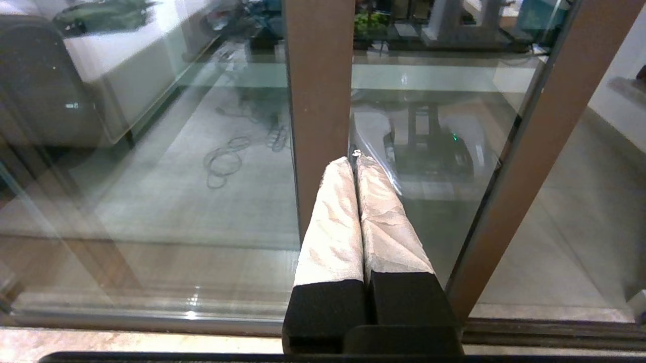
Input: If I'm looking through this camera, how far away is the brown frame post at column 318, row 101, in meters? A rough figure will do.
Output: 0.42 m.
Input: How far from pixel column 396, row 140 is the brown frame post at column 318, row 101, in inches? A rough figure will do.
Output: 7 in.
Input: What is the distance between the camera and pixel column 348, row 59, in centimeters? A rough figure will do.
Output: 39 cm.
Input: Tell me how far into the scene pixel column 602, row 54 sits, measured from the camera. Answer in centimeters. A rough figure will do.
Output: 41 cm.
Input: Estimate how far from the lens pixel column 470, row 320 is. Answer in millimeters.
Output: 1019 mm.
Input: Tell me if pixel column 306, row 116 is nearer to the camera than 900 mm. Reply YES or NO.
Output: YES.
